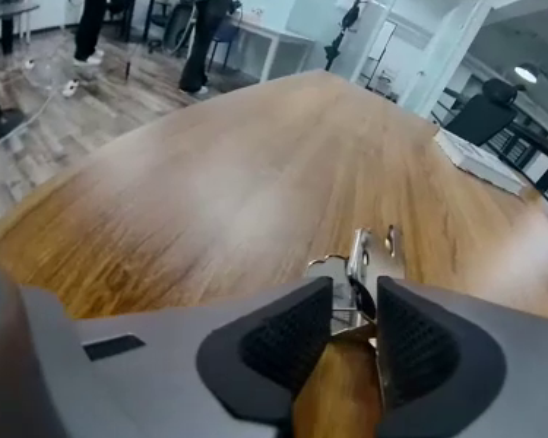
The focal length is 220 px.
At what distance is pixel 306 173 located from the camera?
0.245 m

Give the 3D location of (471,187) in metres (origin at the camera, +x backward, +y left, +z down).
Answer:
(-0.329, -0.390, -0.047)

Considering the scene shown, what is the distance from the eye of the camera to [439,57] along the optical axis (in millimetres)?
2016

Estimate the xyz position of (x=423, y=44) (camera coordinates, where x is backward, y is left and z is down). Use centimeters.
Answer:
(-376.2, -363.0, -458.9)

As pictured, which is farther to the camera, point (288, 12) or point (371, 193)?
point (288, 12)

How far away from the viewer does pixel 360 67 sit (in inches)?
92.75

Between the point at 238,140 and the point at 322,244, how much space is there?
15.7 centimetres

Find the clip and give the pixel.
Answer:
[357,260]

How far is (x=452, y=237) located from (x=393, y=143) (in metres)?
0.239

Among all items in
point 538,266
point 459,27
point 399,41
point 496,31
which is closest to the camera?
point 538,266

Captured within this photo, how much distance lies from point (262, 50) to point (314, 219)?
11.884 feet

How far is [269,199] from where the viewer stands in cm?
20.6

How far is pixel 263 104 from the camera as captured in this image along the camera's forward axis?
34.8 cm

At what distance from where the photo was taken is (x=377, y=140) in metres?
0.363

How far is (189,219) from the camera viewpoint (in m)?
0.175

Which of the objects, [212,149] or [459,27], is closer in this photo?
[212,149]

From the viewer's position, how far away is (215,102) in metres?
0.310

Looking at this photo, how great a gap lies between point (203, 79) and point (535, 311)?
2.867m
